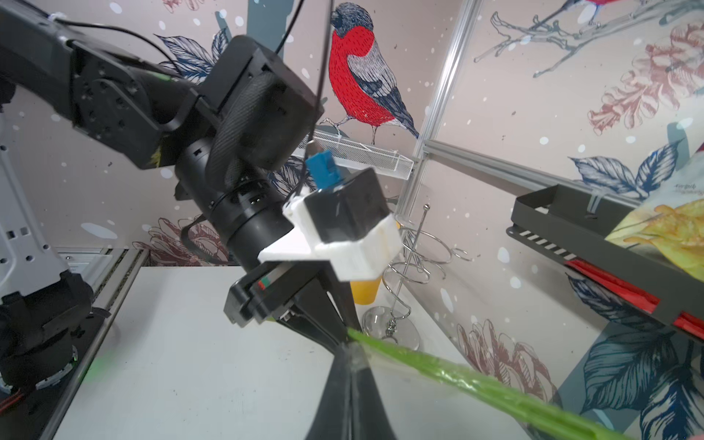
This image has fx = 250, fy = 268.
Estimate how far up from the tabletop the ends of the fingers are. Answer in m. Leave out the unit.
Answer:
0.345
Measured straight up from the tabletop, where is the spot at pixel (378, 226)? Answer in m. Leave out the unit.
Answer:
0.381
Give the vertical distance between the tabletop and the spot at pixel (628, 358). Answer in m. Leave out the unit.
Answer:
0.208
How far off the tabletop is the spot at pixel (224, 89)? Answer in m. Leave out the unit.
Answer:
0.417
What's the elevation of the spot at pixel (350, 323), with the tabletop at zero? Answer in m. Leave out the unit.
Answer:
0.293
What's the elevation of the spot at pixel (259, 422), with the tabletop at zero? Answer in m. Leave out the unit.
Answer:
0.000
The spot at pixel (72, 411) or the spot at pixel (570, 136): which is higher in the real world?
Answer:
spot at pixel (570, 136)
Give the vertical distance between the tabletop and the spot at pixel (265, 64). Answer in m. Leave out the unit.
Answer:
0.438
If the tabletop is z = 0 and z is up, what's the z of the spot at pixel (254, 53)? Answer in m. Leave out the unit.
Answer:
0.443
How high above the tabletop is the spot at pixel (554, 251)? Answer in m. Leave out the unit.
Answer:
0.332
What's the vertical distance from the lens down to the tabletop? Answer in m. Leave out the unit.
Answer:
0.424
